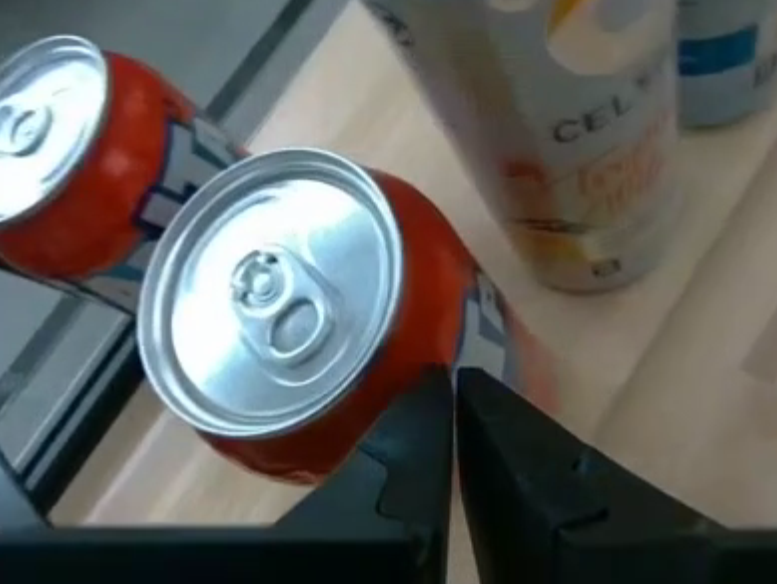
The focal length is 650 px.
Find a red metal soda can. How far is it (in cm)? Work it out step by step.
Location: (82, 151)
Edges: (10, 261), (147, 69)
Size in pixels = √((147 − 10)² + (261 − 69)²) = 236 px
True size ≈ 5.9 cm
Distance from the camera = focal length × true size / size in pixels = 650 × 5.9 / 236 = 16.3 cm
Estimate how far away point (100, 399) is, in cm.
32.9
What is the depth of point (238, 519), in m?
0.29
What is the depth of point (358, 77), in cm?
29.3
